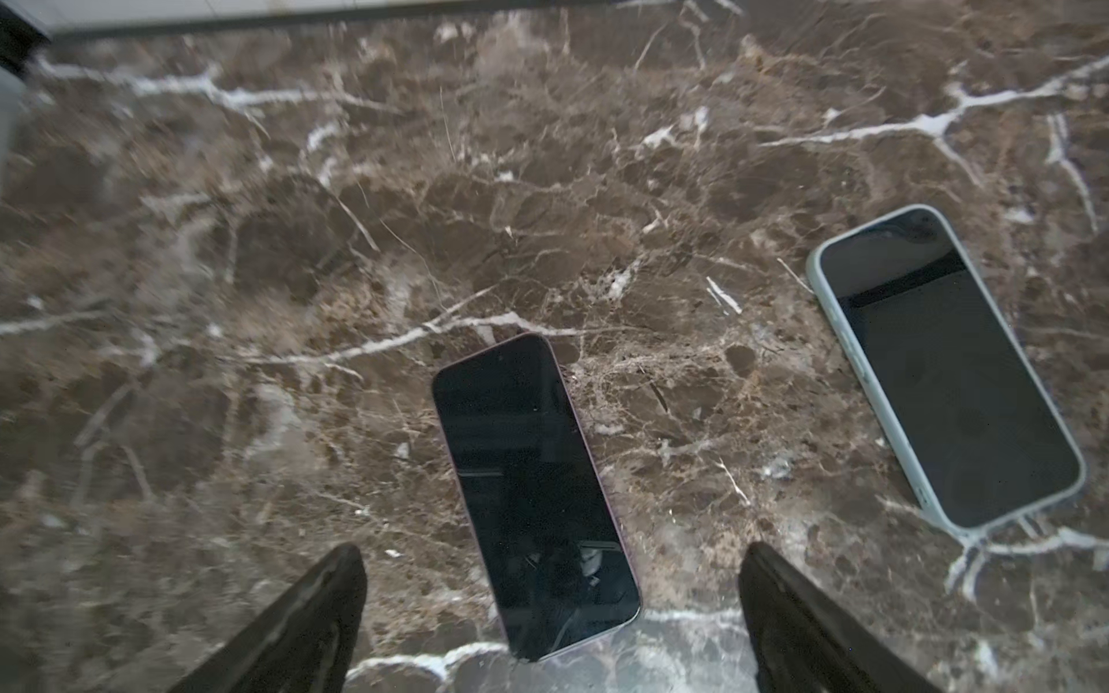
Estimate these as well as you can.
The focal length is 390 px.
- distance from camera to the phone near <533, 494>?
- 8.1 inches
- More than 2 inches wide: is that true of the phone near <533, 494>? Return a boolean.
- True
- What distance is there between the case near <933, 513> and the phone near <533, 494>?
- 7.8 inches
